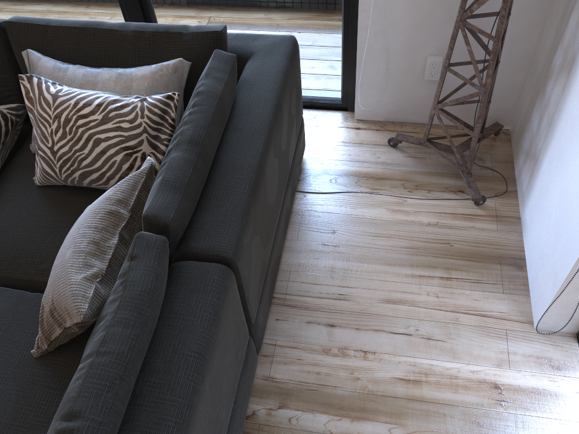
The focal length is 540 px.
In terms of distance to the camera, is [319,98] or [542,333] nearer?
[542,333]

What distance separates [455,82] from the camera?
7.32 ft

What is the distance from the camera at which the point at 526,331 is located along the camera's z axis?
175cm

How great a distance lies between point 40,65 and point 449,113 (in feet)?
4.93

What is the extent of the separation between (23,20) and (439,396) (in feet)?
6.05

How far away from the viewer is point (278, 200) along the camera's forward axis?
1794 millimetres

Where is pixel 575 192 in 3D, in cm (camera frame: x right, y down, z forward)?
(81, -7, 151)

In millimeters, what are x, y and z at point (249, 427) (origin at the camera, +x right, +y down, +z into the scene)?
(-121, 635, 1617)

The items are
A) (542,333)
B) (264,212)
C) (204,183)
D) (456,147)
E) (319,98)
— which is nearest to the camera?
(204,183)

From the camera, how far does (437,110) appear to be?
6.82 ft

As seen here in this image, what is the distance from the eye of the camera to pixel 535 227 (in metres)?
1.86

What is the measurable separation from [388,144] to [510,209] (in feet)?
1.90

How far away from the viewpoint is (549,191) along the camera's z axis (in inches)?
68.6

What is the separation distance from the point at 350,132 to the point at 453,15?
0.65 m

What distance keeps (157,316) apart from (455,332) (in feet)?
3.42

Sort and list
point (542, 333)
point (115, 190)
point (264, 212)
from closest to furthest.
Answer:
point (115, 190) → point (264, 212) → point (542, 333)

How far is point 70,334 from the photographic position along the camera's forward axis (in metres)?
1.38

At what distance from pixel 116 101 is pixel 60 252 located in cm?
51

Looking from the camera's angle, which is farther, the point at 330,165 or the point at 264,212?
the point at 330,165

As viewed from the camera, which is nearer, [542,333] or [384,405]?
[384,405]

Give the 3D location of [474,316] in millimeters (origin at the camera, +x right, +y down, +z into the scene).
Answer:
(623, 337, 1799)

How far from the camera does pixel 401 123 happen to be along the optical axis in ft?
8.00

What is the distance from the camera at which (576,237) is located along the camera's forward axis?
1.47 metres
